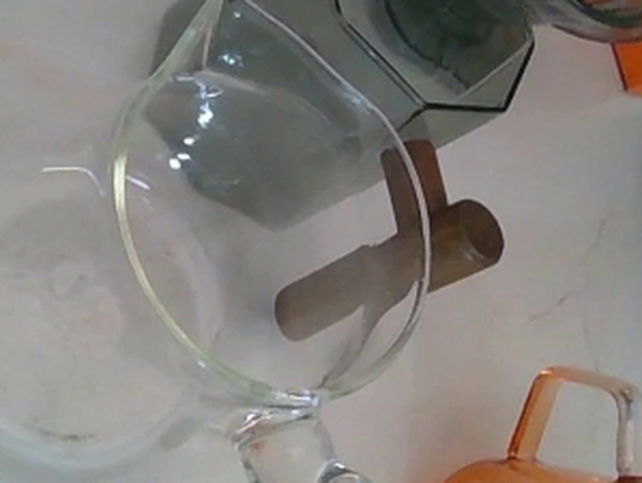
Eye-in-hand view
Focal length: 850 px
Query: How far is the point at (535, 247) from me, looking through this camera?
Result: 38.7 cm or so.
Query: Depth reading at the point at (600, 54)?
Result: Looks like 46.4 cm.
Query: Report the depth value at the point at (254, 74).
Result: 20.0 cm or so.
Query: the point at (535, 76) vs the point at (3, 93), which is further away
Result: My answer is the point at (535, 76).
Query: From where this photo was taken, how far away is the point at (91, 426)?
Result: Maybe 24.4 cm.
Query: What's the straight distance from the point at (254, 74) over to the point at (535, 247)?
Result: About 22.2 cm apart.
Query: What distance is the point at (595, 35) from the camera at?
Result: That's 33.9 cm.
